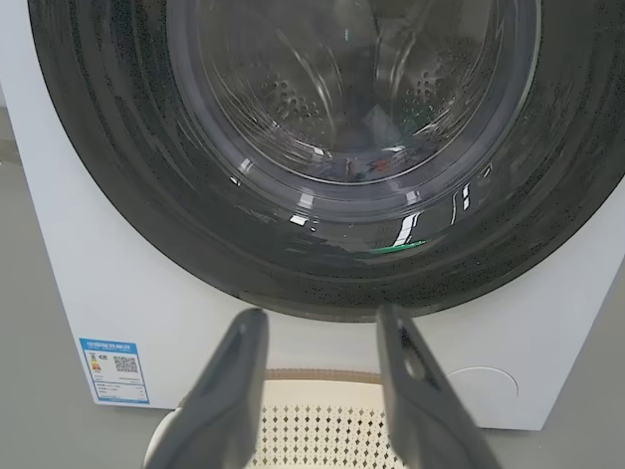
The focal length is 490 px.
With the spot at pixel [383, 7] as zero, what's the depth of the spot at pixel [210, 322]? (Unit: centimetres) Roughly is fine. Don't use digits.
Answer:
thirteen centimetres
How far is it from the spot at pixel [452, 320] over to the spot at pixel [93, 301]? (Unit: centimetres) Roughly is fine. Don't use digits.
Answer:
thirty-six centimetres
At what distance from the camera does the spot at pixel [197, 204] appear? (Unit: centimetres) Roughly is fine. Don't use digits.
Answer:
forty-two centimetres
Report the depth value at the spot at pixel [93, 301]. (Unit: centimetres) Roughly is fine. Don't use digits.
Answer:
fifty centimetres
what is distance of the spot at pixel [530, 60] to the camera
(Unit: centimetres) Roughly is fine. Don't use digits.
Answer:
thirty-seven centimetres
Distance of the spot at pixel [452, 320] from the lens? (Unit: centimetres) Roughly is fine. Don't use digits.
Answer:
fifty centimetres
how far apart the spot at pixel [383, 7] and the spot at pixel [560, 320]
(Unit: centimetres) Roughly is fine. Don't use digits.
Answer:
thirty-five centimetres
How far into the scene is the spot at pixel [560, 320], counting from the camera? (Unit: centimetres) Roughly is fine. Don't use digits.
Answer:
forty-nine centimetres
